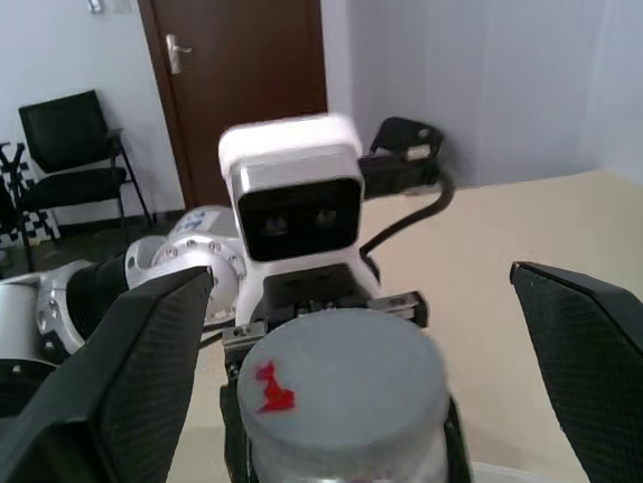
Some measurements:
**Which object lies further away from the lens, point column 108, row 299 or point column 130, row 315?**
point column 108, row 299

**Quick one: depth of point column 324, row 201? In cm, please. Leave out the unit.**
15

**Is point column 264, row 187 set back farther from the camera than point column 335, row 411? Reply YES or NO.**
YES.

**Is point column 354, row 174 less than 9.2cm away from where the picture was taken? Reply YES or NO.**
NO.

